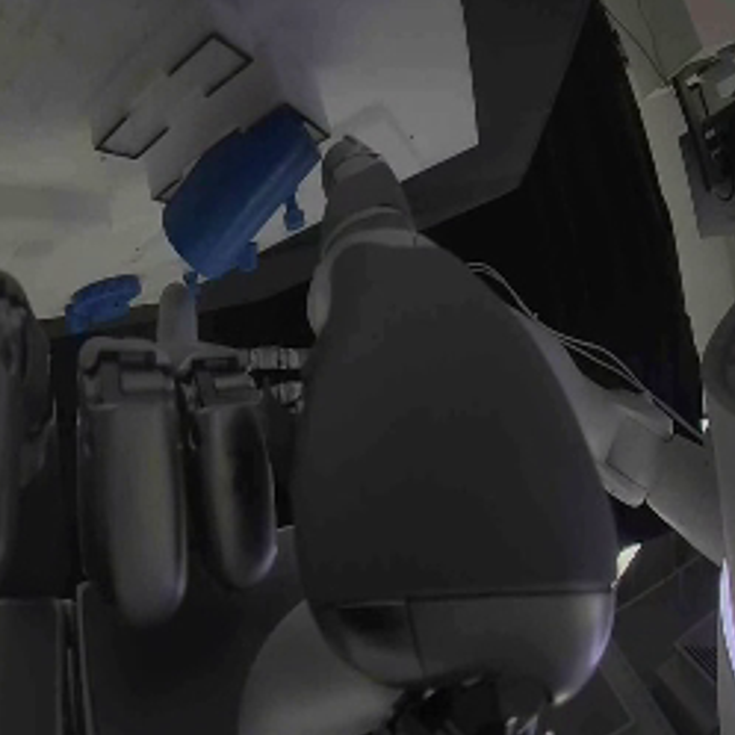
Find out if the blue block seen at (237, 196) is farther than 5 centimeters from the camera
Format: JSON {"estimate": true}
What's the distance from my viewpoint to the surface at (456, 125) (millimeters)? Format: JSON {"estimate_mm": 255}
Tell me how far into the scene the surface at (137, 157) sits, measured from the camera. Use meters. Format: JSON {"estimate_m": 0.116}
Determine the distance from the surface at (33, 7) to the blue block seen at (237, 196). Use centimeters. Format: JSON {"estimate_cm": 8.1}
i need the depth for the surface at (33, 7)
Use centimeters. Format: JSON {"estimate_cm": 5.3}
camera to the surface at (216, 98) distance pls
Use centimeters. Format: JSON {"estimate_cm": 10.6}
